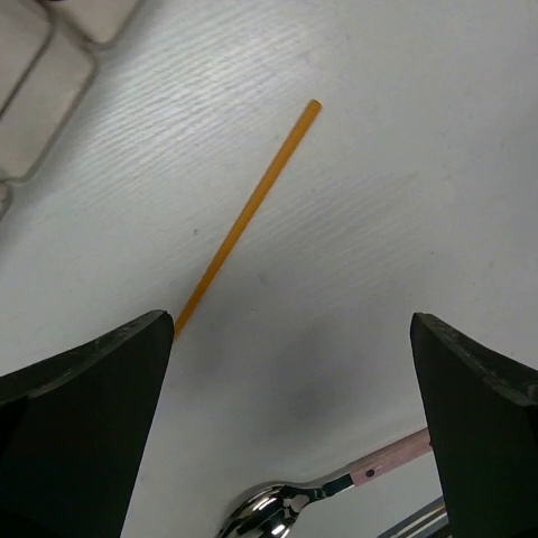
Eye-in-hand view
Operator: From the fingertips, how far forward (along the gripper axis) is the orange chopstick located at (312,109)?
Robot: 5.3 inches
Operator: What's the horizontal offset of the orange chopstick located at (312,109) from the tool tip in this view?
Robot: right 0.3 inches
Operator: what is distance of the iridescent spoon located at (270,512) to the camera
Robot: 10.5 inches
Operator: Would the gripper have to move left or right to meet the iridescent spoon located at (270,512)?
Robot: left
